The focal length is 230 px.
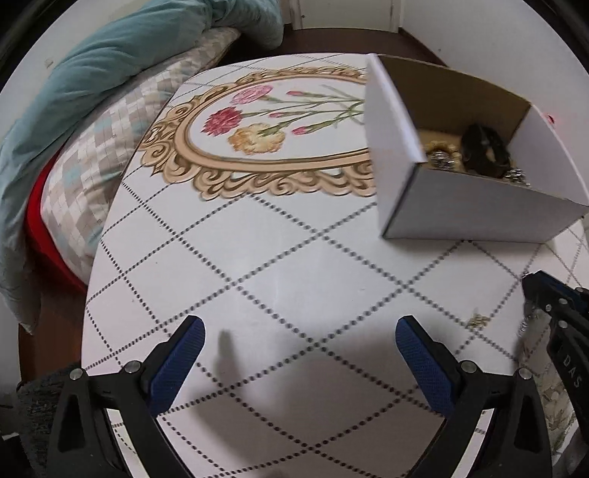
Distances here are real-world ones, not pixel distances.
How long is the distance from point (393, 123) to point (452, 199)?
4.7 cm

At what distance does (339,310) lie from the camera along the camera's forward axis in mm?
128

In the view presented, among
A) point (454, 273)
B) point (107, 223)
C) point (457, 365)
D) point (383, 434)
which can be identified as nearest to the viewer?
point (457, 365)

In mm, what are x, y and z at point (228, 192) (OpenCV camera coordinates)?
(-50, -36, 172)

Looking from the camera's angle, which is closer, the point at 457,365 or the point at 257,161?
the point at 457,365

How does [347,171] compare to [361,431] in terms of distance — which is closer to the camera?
[361,431]

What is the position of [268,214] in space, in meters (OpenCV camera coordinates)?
(-0.018, -0.017, 0.159)

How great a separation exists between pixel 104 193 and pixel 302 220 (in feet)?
0.862

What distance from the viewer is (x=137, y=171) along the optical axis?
7.99 inches

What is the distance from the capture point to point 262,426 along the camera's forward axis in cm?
10.4

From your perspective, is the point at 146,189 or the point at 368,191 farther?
the point at 146,189

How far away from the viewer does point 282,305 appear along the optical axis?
0.133 metres

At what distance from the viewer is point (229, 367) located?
0.397 feet

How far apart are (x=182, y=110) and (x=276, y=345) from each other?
283mm

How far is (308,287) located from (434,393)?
0.091 m

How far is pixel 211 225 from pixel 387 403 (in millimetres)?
165

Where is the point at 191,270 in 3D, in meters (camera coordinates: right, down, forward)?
(-0.071, 0.021, 0.149)

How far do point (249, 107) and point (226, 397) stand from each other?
25.6 centimetres

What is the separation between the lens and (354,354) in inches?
4.60

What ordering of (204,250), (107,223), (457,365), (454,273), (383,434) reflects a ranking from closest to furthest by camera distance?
(457,365) < (383,434) < (454,273) < (204,250) < (107,223)

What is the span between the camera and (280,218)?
157mm

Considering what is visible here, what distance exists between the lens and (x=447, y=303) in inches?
4.73

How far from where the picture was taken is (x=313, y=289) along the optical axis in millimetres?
135
